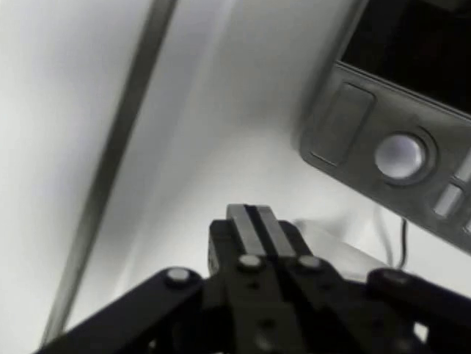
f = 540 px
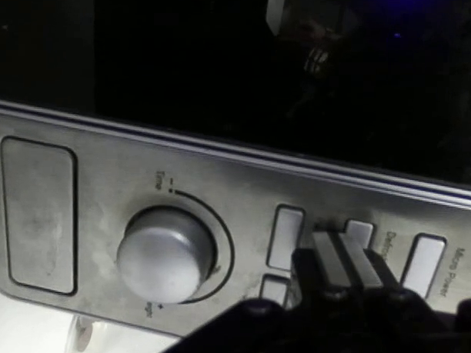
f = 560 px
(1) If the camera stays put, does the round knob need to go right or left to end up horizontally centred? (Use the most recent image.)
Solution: right
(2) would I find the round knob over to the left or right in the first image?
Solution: right
